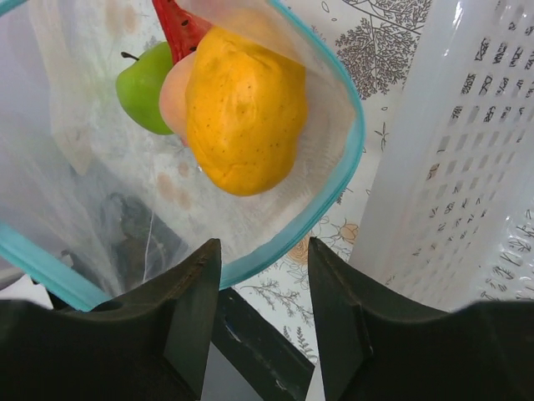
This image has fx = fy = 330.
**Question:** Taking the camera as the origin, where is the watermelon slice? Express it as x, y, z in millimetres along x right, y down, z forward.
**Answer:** [-62, -130, 243]

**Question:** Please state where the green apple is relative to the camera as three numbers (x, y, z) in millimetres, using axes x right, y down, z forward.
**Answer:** [-108, -99, 273]

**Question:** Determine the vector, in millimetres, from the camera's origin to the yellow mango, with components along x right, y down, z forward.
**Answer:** [-9, -49, 142]

